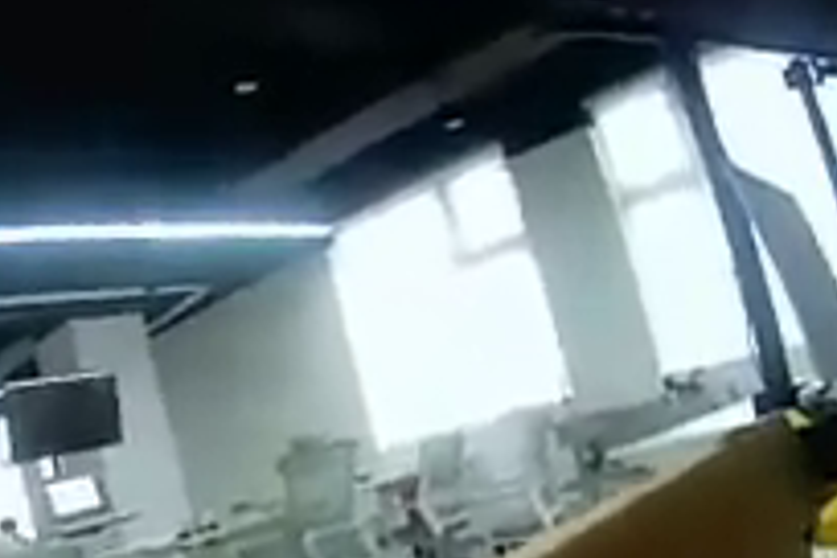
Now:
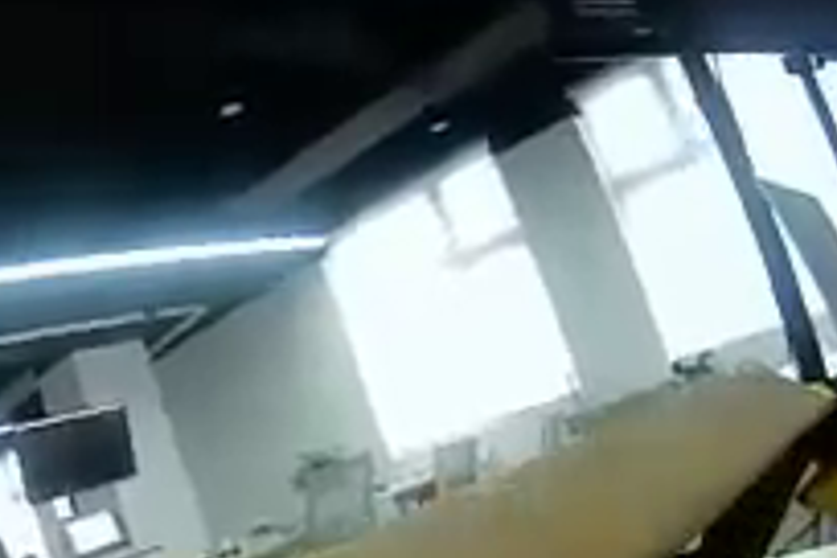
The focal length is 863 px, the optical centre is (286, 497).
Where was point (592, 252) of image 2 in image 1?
[595, 262]
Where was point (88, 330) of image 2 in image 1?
[88, 299]
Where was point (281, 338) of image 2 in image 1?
[279, 323]
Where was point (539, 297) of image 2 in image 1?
[538, 302]
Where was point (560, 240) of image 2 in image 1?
[563, 247]
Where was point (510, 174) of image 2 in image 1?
[520, 179]
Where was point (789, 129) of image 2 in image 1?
[799, 154]
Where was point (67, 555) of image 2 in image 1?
[47, 518]
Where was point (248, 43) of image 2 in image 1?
[267, 25]
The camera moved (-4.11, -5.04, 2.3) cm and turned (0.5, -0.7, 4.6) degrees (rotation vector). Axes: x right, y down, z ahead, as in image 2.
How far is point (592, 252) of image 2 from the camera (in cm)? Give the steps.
Match in image 1: (595, 262)
Lens distortion: too large to triangulate
Depth by eye ≈ 430.9 cm
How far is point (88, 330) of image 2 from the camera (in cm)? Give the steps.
Match in image 1: (88, 299)
Lens distortion: small
With the camera's turn undone = (88, 299) rotated by (-0.5, 0.7, -4.6) degrees = (85, 323)
Disparity in y = 323 - 330 = -7 px, too small to triangulate
Depth by eye ≈ 549.2 cm
